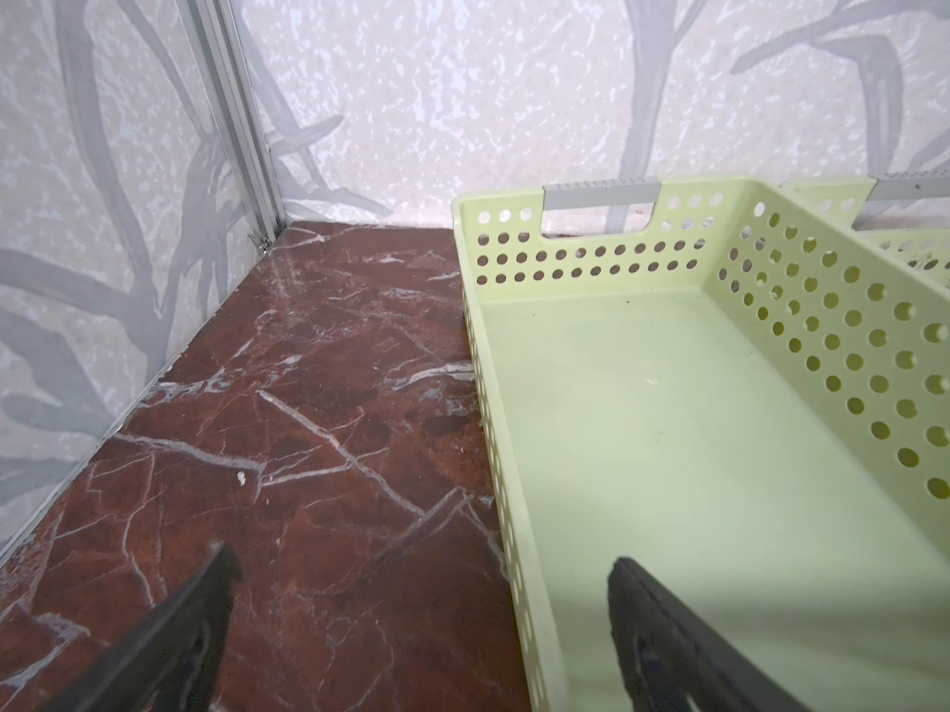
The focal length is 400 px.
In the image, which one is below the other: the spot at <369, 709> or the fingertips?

the spot at <369, 709>

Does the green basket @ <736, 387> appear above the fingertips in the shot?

yes

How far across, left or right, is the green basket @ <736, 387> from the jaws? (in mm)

right 194 mm

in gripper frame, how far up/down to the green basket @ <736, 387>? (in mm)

down 39 mm

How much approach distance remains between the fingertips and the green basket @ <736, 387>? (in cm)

14.7 cm

